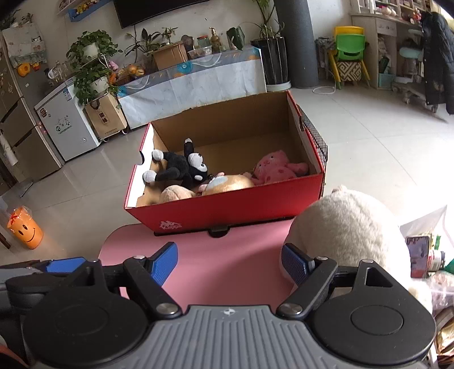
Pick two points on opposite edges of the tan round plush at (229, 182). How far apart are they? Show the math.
True size: about 7.8 cm
Edge pixels: (206, 186), (250, 179)
Size in pixels = sqrt((250 - 206)^2 + (186 - 179)^2) = 45 px
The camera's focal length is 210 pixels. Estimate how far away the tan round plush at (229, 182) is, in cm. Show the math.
Distance = focal length * true size / size in pixels = 210 * 7.8 / 45 = 36.4 cm
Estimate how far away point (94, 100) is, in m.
1.346
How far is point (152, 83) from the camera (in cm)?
142.7
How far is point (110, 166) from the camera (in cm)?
129.2
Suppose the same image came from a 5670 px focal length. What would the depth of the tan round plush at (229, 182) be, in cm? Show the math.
Distance = focal length * true size / size in pixels = 5670 * 7.8 / 45 = 982.8 cm
